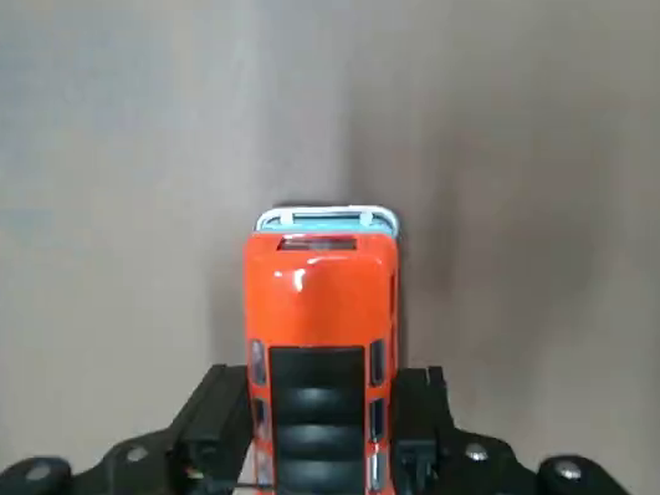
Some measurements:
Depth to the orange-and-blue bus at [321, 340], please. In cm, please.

about 13.0 centimeters

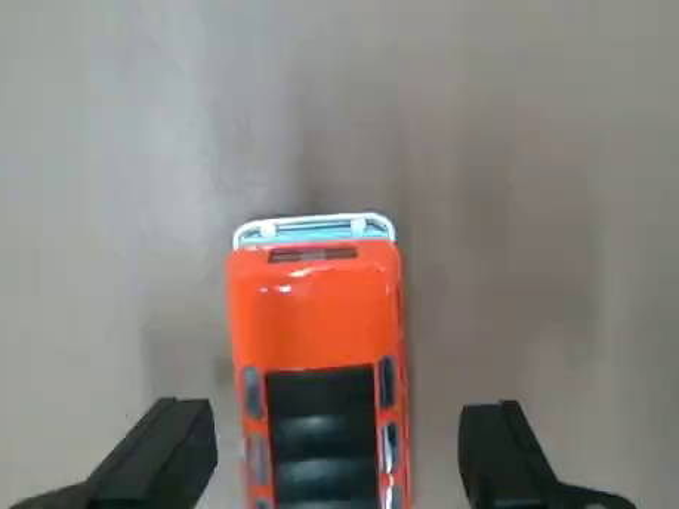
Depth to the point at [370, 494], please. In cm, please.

about 14.6 centimeters

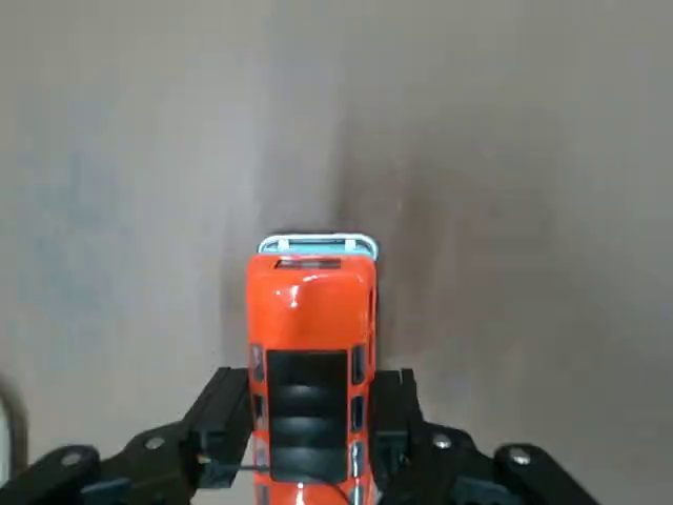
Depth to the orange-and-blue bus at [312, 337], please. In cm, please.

about 13.1 centimeters

